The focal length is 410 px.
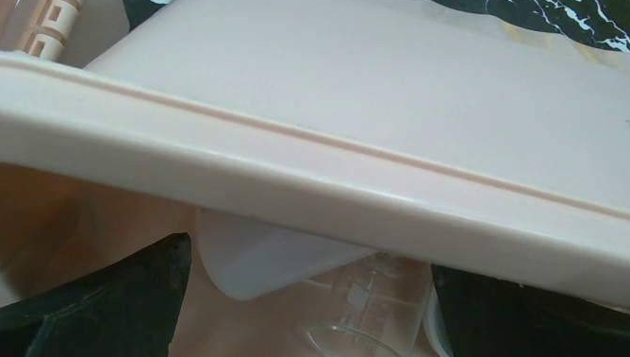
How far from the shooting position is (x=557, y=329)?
0.071 m

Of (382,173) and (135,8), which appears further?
(135,8)

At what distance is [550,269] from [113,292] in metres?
0.091

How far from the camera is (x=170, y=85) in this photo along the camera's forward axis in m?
0.081

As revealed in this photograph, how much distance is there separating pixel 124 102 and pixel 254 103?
2.4 cm

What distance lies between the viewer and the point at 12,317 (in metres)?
0.073

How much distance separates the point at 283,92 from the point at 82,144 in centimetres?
4.0

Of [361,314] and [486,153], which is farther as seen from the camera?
[361,314]

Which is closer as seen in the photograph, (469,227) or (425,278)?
(469,227)

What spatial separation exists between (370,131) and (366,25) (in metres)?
0.057

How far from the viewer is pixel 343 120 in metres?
0.083

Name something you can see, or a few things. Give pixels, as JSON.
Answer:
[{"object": "tiny clear beaker", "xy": [368, 327]}]

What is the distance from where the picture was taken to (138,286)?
0.106 meters

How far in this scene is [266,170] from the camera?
63 mm

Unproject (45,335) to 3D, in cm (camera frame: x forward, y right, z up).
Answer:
(7.0, -4.7, -2.8)

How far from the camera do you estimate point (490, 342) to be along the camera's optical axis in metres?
0.099

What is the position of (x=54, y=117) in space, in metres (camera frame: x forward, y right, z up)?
(0.061, -0.039, 0.009)

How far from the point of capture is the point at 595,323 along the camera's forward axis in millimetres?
66
